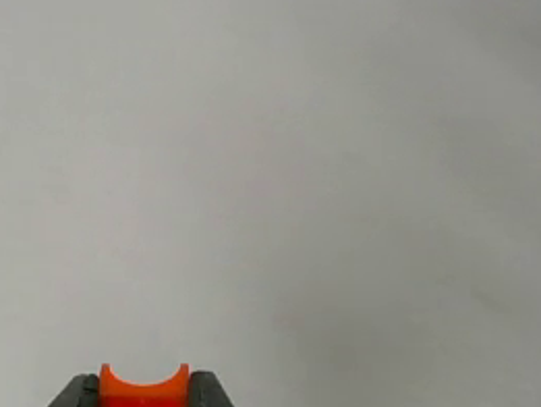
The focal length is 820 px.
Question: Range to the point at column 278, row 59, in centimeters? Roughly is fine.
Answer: Roughly 26 cm.

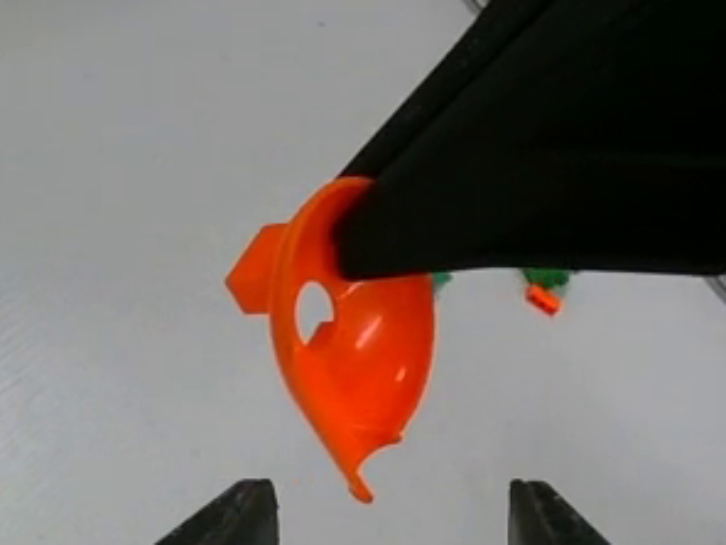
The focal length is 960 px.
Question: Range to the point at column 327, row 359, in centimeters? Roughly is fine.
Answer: Roughly 17 cm.

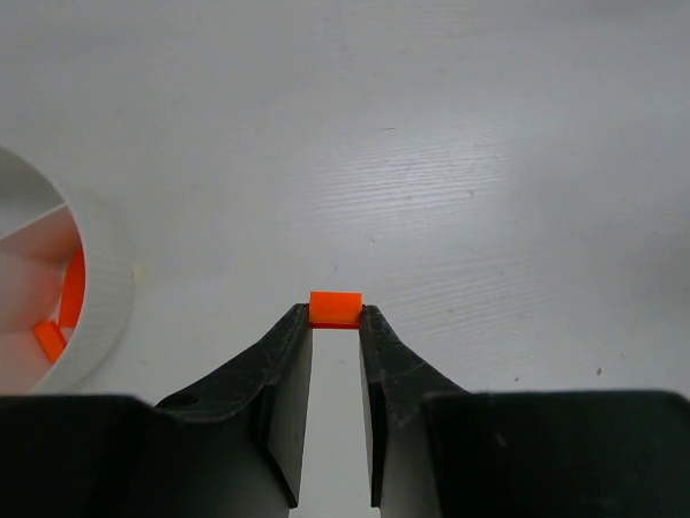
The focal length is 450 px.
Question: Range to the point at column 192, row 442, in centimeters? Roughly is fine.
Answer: Roughly 5 cm.

